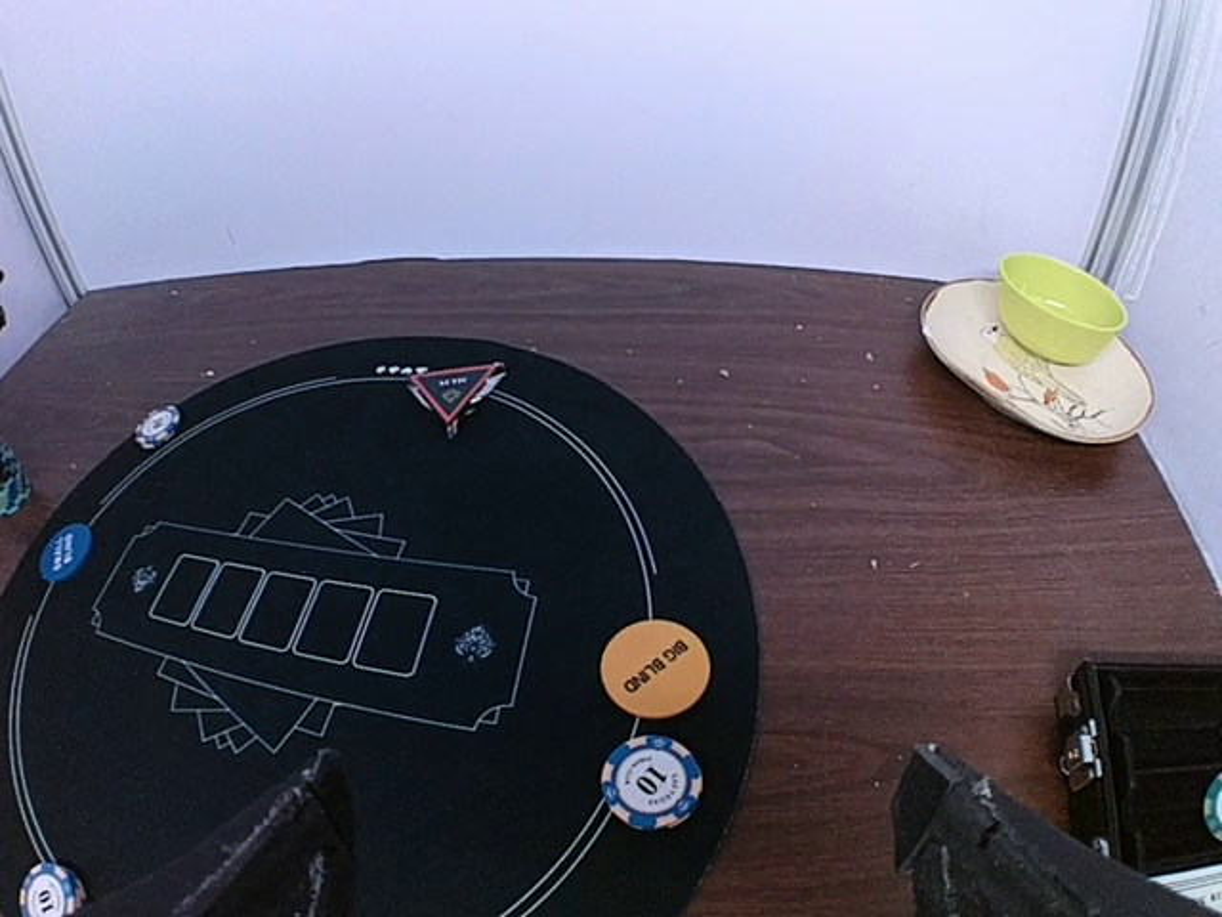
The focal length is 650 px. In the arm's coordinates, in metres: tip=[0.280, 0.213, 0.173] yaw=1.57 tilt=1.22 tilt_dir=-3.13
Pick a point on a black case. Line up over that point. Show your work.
Black case: at (1138, 721)
Spot straight below the gripper: (648, 907)
Offset right in the picture ≈ 0.226 m
Offset up in the picture ≈ 0.039 m
Picture right, in the arm's axes = (cos(yaw), sin(yaw)) = (cos(1.57), sin(1.57)) = (0.001, 1.000)
Picture up, in the arm's axes = (-sin(yaw), cos(yaw)) = (-1.000, 0.001)
Move = offset right * picture right + offset up * picture up = 0.226 * (0.001, 1.000) + 0.039 * (-1.000, 0.001) = (-0.039, 0.226) m
New position = tip + move = (0.280, 0.213) + (-0.039, 0.226) = (0.241, 0.439) m
Length of the move = sqrt((-0.039)^2 + 0.226^2) = 0.229 m
Lined up before the move (within 0.02 m)? 0.229 >= 0.02, so no
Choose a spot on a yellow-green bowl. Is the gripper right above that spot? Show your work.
Yellow-green bowl: at (1054, 316)
Spot straight below the gripper: (648, 907)
Offset right in the picture ≈ 0.297 m
Offset up in the picture ≈ 0.310 m
Picture right, in the arm's axes = (cos(yaw), sin(yaw)) = (cos(1.57), sin(1.57)) = (0.001, 1.000)
Picture up, in the arm's axes = (-sin(yaw), cos(yaw)) = (-1.000, 0.001)
Move = offset right * picture right + offset up * picture up = 0.297 * (0.001, 1.000) + 0.310 * (-1.000, 0.001) = (-0.310, 0.297) m
New position = tip + move = (0.280, 0.213) + (-0.310, 0.297) = (-0.030, 0.510) m
Length of the move = sqrt((-0.310)^2 + 0.297^2) = 0.429 m
Lined up (within 0.02 m)? 0.429 >= 0.02, so no
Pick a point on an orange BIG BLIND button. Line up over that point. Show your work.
Orange BIG BLIND button: at (655, 663)
Spot straight below the gripper: (648, 907)
Offset right in the picture ≈ 0.005 m
Offset up in the picture ≈ 0.108 m
Picture right, in the arm's axes = (cos(yaw), sin(yaw)) = (cos(1.57), sin(1.57)) = (0.001, 1.000)
Picture up, in the arm's axes = (-sin(yaw), cos(yaw)) = (-1.000, 0.001)
Move = offset right * picture right + offset up * picture up = 0.005 * (0.001, 1.000) + 0.108 * (-1.000, 0.001) = (-0.108, 0.005) m
New position = tip + move = (0.280, 0.213) + (-0.108, 0.005) = (0.172, 0.218) m
Length of the move = sqrt((-0.108)^2 + 0.005^2) = 0.108 m
Lined up before the move (within 0.02 m)? 0.108 >= 0.02, so no
